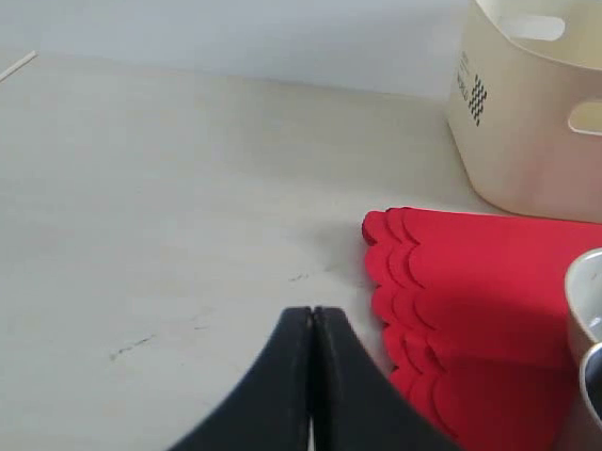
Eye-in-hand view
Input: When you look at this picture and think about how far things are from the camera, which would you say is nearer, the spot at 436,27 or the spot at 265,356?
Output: the spot at 265,356
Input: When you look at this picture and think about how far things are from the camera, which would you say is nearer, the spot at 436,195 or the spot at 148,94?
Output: the spot at 436,195
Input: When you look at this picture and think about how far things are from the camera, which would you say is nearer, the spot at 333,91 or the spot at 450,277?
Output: the spot at 450,277
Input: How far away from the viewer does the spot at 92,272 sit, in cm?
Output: 37.4 centimeters
